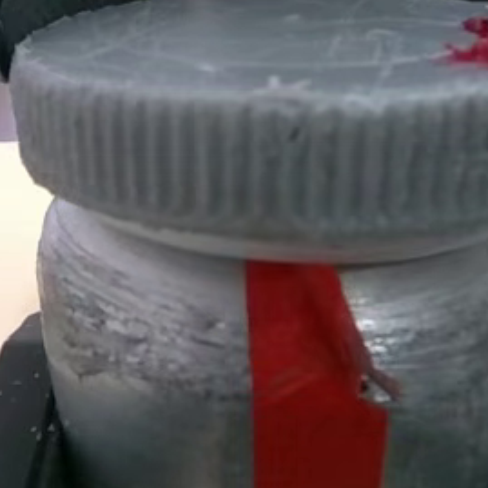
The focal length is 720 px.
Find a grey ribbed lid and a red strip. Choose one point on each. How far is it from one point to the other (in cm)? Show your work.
Grey ribbed lid: at (331, 142), depth ≈ 5.1 cm
Red strip: at (318, 436), depth ≈ 5.6 cm
Gap across the image ≈ 2.2 cm
Depth gap = 5.6 − 5.1 = 0.5 cm
Distance = √(gap across the image² + depth gap²) = √(2.2² + 0.5²) = 2.3 cm
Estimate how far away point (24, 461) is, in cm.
6.3
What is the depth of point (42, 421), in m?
0.067
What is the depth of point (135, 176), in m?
0.053
